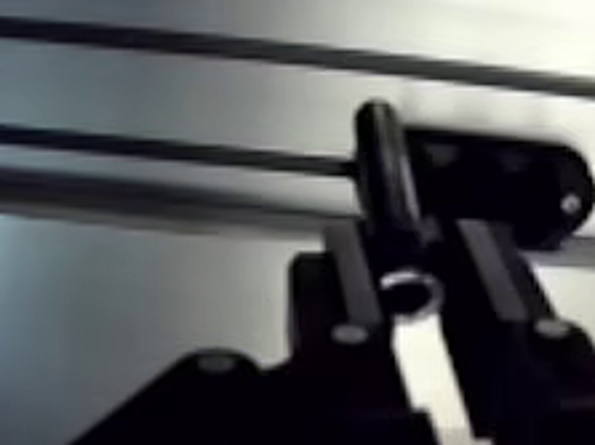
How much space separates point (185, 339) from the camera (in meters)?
0.47

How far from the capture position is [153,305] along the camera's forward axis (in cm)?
45.3

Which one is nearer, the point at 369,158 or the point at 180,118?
the point at 369,158

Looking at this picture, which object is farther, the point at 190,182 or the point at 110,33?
the point at 190,182

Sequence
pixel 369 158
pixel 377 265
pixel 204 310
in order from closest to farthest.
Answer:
pixel 377 265 < pixel 369 158 < pixel 204 310

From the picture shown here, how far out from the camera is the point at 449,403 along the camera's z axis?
494 millimetres

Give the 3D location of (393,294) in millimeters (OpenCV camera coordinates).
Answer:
(16, 12, 170)

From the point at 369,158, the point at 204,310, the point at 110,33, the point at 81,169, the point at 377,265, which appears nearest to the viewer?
the point at 377,265

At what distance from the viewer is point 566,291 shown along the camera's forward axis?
1.479ft

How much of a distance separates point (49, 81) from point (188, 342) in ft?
0.46

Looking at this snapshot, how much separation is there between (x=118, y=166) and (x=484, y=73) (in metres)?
0.15

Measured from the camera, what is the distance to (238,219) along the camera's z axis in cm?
43.4

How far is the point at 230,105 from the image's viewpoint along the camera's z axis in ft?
1.33

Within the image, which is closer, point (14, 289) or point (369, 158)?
point (369, 158)

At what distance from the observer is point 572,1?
15.04 inches

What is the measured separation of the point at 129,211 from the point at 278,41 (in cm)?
9.7

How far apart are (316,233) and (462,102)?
8.3 cm

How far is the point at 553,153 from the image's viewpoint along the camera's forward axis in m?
0.42

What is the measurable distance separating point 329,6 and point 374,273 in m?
0.24

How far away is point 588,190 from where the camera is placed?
423 mm

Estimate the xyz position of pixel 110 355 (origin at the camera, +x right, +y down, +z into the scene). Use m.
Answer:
(-0.087, 0.063, 0.472)

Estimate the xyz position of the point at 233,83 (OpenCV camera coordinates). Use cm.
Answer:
(-2.5, -5.5, 40.2)

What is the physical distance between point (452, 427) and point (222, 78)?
21.9cm
